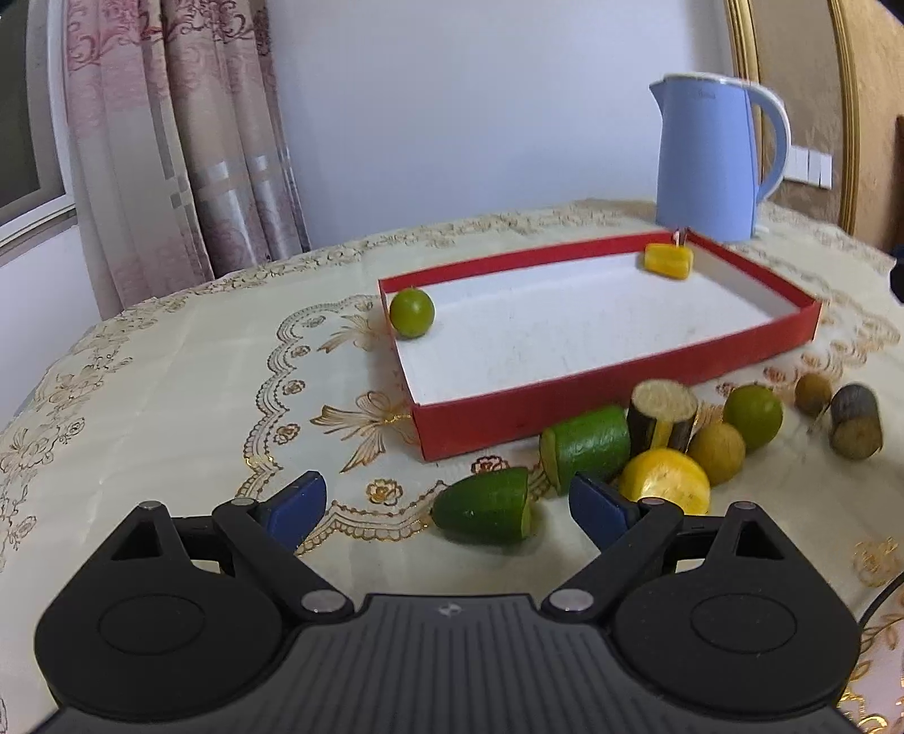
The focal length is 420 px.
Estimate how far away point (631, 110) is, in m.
0.931
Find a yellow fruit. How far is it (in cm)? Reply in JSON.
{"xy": [657, 472], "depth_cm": 15.2}
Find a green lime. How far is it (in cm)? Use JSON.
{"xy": [412, 311], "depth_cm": 30.0}
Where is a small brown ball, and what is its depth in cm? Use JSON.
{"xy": [811, 390], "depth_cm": 18.6}
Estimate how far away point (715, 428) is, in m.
0.166
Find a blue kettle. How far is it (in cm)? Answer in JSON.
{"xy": [711, 189], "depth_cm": 43.5}
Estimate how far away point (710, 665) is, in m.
0.040
